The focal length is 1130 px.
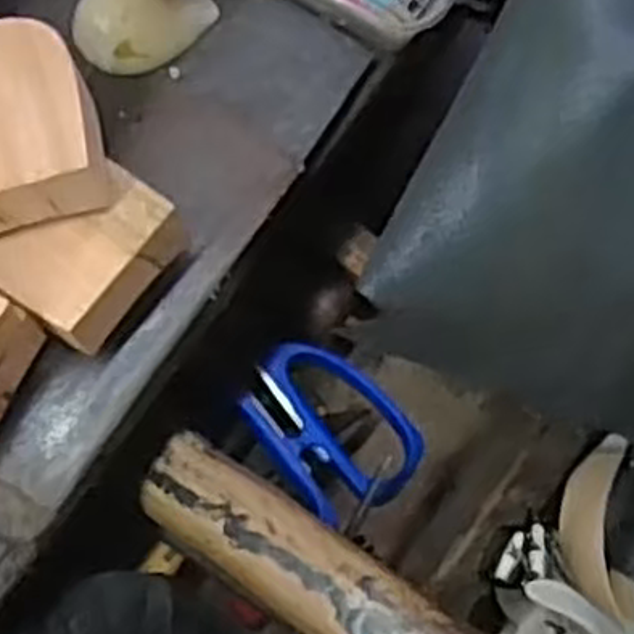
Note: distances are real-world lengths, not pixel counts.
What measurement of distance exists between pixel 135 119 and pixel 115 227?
0.228 feet

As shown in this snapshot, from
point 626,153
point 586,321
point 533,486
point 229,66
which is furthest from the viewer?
point 533,486

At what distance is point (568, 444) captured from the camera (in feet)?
1.54

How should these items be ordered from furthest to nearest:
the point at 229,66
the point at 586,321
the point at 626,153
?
the point at 229,66, the point at 586,321, the point at 626,153

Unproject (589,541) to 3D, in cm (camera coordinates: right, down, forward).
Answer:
(10.6, 8.7, 44.6)

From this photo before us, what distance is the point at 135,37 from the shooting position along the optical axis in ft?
1.34

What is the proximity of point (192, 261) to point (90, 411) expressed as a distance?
6.1 centimetres

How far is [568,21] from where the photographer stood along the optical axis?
0.31 metres

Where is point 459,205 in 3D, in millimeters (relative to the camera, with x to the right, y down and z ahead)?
(40, -32, 318)

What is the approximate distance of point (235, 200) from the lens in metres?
0.40

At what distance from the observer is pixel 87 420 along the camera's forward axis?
372 millimetres

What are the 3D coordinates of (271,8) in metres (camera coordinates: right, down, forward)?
(-0.017, -0.116, 0.420)

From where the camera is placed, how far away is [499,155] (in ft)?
1.02

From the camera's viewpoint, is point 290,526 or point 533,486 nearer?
point 290,526

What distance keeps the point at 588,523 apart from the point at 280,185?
0.18m

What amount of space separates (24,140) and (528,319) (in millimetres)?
167

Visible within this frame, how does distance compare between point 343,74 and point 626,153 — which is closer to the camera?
point 626,153

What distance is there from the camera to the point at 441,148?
1.062 ft

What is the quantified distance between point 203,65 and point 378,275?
12.9 centimetres

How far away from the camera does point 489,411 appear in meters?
0.51

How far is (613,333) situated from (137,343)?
0.16m

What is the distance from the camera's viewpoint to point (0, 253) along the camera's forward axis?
0.36 metres
